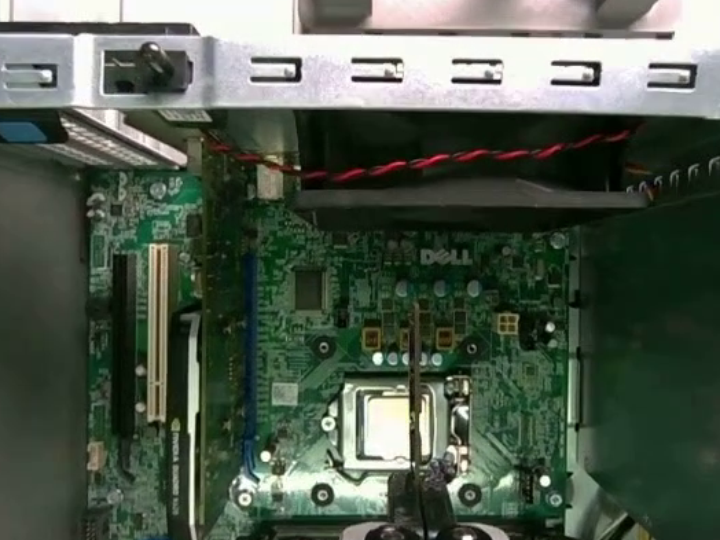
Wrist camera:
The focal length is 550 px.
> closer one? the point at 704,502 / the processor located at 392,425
point at 704,502
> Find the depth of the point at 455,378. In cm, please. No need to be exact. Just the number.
27
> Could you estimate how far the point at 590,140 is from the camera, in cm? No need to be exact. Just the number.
13
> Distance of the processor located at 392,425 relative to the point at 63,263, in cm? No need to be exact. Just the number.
18
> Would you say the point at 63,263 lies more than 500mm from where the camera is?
No.
